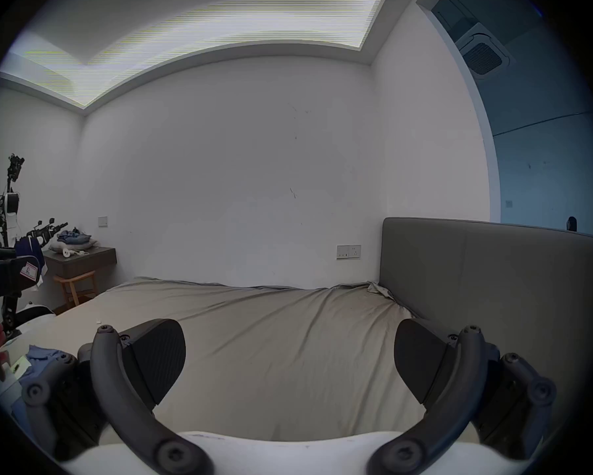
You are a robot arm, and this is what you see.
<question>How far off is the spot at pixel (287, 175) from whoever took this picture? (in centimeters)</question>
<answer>121.2</answer>
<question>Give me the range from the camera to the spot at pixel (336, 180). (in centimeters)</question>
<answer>123.2</answer>
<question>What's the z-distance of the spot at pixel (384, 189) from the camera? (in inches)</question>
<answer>49.4</answer>
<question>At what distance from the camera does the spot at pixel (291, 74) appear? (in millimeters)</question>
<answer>1103</answer>
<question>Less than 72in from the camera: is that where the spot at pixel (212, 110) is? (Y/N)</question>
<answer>Y</answer>
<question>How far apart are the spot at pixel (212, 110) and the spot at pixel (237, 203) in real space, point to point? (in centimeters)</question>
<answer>77.4</answer>
